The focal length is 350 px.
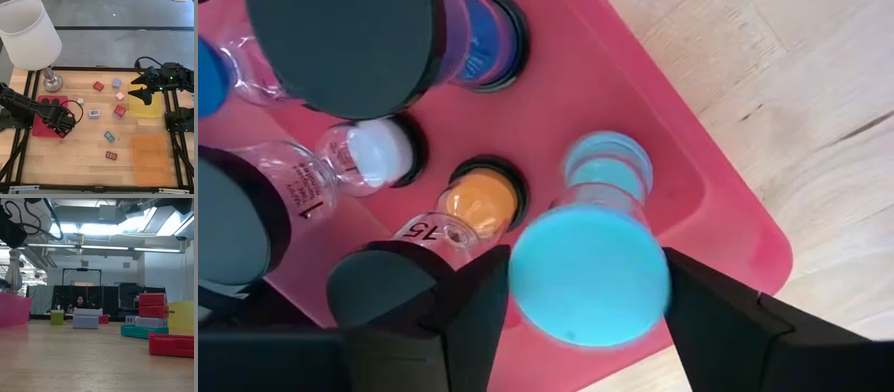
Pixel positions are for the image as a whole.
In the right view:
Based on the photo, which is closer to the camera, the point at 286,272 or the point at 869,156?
the point at 869,156

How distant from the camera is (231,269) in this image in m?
0.112

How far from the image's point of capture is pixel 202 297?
0.185 metres

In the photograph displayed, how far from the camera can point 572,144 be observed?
18.2 cm

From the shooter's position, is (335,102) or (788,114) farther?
(788,114)

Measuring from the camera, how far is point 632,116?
0.174m

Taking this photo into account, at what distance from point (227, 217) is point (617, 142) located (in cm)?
14.6

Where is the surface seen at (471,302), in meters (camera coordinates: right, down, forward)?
(-0.016, 0.021, 0.070)

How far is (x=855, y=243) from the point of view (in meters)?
0.182

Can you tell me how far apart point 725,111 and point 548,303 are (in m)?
0.131

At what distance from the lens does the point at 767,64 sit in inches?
6.18

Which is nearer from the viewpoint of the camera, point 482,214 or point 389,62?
point 389,62

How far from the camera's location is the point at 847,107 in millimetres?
159

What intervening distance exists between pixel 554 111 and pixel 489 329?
0.121 metres

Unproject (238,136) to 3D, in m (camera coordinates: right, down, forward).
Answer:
(-0.190, -0.038, 0.212)

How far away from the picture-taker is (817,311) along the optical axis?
0.200m

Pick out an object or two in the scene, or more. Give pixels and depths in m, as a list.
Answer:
- pink tray (655, 141): 0.177 m

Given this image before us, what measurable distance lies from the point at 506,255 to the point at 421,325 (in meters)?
0.039
